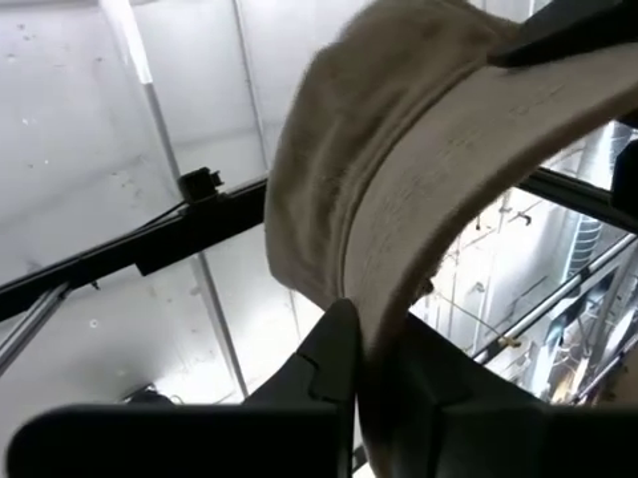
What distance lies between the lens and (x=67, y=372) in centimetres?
199.7

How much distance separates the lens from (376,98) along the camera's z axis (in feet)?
0.430

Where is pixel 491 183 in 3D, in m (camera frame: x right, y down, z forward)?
(0.032, -0.010, 0.080)

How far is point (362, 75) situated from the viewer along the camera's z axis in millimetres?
134

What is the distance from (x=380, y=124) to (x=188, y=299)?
7.497 feet

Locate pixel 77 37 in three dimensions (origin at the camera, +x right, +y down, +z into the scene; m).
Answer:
(-0.902, -0.754, 1.592)

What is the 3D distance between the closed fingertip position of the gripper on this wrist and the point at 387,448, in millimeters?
33

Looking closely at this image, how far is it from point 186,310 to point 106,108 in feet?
3.553

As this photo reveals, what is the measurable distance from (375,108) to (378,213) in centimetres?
4.1

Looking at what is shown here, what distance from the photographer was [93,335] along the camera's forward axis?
2.015 m

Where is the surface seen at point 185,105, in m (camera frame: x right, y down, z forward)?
(-0.607, -0.608, 1.950)

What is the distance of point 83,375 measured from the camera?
80.66 inches

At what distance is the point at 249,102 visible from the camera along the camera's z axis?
7.025 ft

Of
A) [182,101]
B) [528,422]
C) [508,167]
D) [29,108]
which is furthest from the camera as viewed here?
[182,101]

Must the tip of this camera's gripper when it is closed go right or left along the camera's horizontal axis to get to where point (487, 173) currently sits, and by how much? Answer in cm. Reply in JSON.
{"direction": "right", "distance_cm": 2.2}

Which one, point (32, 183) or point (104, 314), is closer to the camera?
point (32, 183)

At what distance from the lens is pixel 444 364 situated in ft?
0.224

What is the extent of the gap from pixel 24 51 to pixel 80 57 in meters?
0.178

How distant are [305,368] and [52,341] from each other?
2.234m

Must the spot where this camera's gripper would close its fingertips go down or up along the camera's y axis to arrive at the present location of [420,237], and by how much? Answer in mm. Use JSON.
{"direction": "up", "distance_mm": 20}

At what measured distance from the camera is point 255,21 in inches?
78.84

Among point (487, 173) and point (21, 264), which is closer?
point (487, 173)

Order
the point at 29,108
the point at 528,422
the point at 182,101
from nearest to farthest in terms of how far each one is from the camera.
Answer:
the point at 528,422
the point at 29,108
the point at 182,101

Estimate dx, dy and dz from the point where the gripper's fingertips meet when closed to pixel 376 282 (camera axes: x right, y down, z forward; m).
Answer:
(0.002, -0.010, -0.018)

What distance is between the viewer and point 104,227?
1.918 meters

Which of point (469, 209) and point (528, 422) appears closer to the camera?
point (528, 422)

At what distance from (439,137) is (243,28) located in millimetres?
2132
